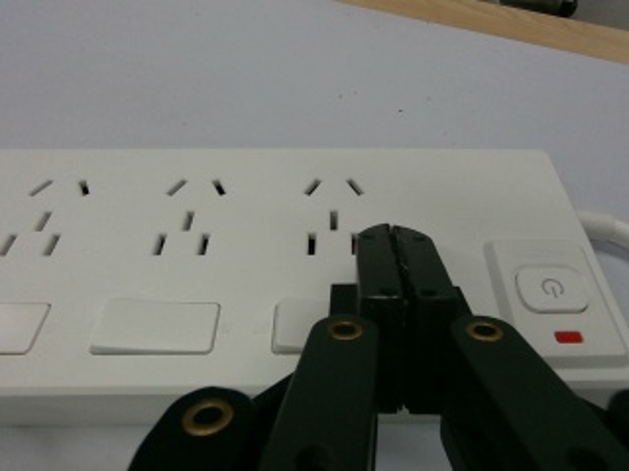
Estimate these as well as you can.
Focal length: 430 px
- estimated width of the power button: 17 mm
- the power button located at (551,285)–the white power strip located at (140,265) distance: 112 mm
